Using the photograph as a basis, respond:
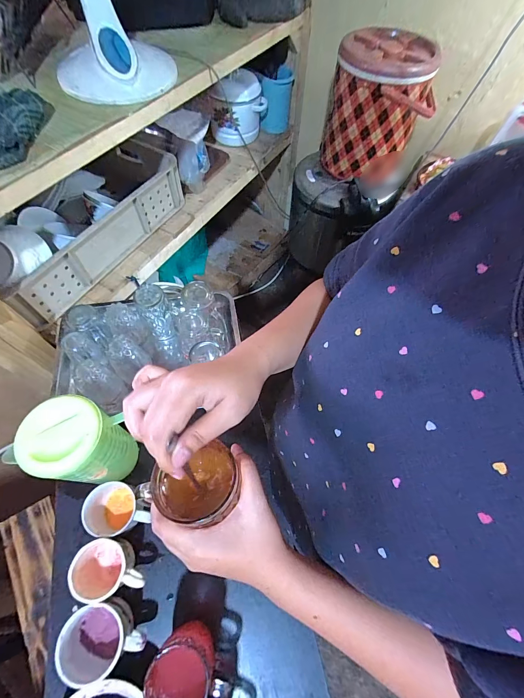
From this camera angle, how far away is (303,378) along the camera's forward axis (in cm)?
32.5

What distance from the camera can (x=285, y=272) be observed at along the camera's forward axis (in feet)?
5.209

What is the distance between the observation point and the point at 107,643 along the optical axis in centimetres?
45.3

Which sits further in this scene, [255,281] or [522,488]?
[255,281]

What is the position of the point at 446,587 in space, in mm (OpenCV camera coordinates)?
(110, 143, 186)

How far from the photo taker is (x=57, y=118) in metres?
0.591

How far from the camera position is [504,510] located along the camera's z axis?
171 mm

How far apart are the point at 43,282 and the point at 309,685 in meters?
0.887

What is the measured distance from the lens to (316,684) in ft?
1.505

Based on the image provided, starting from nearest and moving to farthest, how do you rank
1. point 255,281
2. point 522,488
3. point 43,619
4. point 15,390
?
point 522,488, point 43,619, point 15,390, point 255,281

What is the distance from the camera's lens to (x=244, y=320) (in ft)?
4.993

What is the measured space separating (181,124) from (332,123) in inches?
18.78

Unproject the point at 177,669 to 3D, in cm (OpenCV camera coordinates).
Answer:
(-10.4, 39.6, 38.2)

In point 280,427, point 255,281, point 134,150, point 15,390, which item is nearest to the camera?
point 280,427

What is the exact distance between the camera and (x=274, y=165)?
1382 mm

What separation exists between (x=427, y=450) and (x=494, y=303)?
3.99 inches

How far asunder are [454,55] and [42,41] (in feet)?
3.736

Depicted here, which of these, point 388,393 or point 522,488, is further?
point 388,393

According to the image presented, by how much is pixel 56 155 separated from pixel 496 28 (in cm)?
124.2

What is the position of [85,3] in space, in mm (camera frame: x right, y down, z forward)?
(-361, -706, 633)

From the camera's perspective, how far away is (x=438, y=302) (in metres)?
0.213

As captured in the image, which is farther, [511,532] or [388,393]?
[388,393]

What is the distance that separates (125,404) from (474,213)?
0.293m
